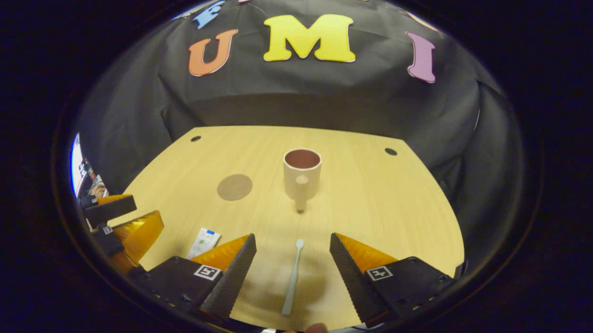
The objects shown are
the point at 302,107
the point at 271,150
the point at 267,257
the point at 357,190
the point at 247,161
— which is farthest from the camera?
the point at 302,107

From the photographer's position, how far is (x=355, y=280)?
0.216 feet

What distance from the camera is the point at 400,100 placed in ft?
1.491

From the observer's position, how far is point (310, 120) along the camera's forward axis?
0.622 metres

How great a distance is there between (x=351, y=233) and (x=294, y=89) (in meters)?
0.568

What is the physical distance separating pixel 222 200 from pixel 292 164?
194 millimetres

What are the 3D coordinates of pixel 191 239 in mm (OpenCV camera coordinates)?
(-221, 173, 226)

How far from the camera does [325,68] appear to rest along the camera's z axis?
440 mm

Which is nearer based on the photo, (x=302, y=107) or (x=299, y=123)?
(x=302, y=107)

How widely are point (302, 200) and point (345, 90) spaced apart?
0.485 m

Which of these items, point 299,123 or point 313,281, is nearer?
point 313,281

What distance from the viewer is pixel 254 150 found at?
0.505m

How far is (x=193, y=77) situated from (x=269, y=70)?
0.410m

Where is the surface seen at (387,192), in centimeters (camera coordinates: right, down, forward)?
(24.3, 7.8, 35.0)

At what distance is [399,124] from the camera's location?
54.4 centimetres

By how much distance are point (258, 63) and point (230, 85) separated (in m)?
0.164

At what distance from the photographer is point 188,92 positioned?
21.22 inches

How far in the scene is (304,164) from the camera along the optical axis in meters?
0.353

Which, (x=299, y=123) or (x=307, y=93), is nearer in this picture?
(x=307, y=93)

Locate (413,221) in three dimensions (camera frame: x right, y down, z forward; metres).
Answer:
(0.287, 0.150, 0.266)

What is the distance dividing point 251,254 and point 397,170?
501 millimetres

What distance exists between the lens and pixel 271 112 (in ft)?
2.020

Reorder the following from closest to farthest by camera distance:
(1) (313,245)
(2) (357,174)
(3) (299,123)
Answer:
(1) (313,245) < (2) (357,174) < (3) (299,123)
